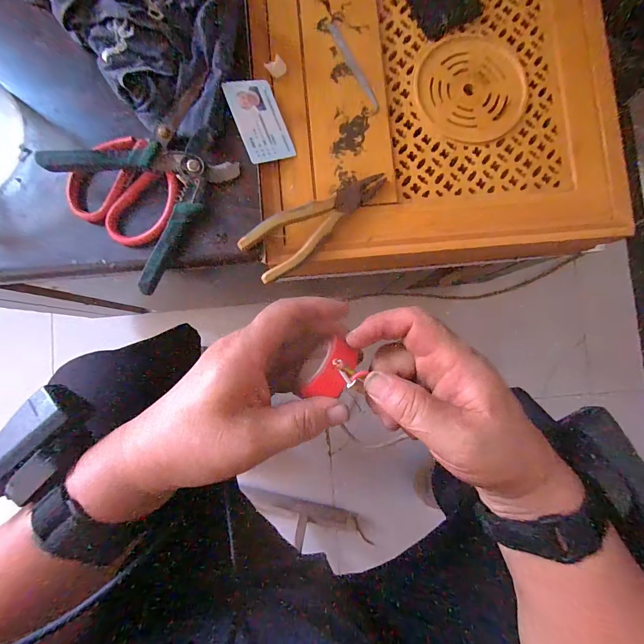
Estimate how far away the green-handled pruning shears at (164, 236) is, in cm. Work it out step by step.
Edge pixels: (34, 153), (174, 256)
Real size across the line of sight: about 17.8 cm
Size in the image = sqrt((174 - 34)^2 + (256 - 153)^2) = 174 px
Focal length: about 330 px
Distance = focal length * real size / size in the image = 330 * 17.8 / 174 = 33.8 cm
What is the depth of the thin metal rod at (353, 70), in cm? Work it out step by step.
Edge pixels: (329, 23), (378, 111)
Real size across the line of sight: about 11.5 cm
Size in the image = sqrt((378 - 329)^2 + (111 - 23)^2) = 101 px
Distance = focal length * real size / size in the image = 330 * 11.5 / 101 = 37.6 cm
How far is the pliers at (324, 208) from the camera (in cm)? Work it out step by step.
Edge pixels: (238, 246), (385, 176)
Real size across the line of sight: about 17.3 cm
Size in the image = sqrt((385 - 238)^2 + (246 - 176)^2) = 163 px
Distance = focal length * real size / size in the image = 330 * 17.3 / 163 = 35.0 cm
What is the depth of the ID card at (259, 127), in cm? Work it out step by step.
Edge pixels: (242, 80), (275, 161)
Real size across the line of sight: about 9.4 cm
Size in the image = sqrt((275 - 242)^2 + (161 - 80)^2) = 87 px
Distance = focal length * real size / size in the image = 330 * 9.4 / 87 = 35.7 cm
